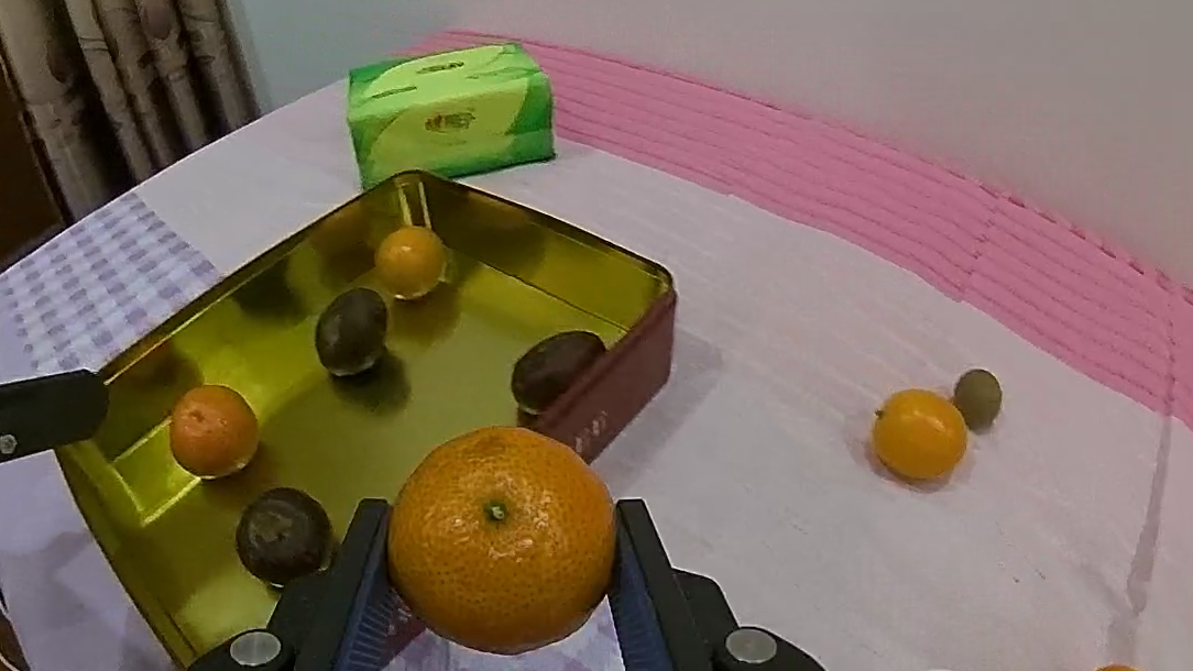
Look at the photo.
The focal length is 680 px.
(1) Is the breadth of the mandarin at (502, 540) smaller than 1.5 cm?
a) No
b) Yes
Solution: a
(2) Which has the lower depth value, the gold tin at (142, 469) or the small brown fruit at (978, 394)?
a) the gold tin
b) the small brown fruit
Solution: b
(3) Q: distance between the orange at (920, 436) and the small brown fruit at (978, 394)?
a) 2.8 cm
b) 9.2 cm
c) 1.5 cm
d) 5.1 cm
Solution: d
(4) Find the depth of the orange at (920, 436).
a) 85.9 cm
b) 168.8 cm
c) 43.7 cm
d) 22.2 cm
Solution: d
